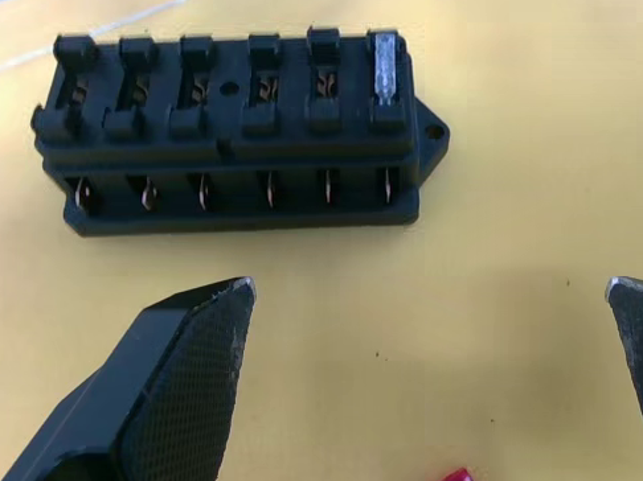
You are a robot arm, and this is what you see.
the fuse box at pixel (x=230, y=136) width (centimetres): 4.7
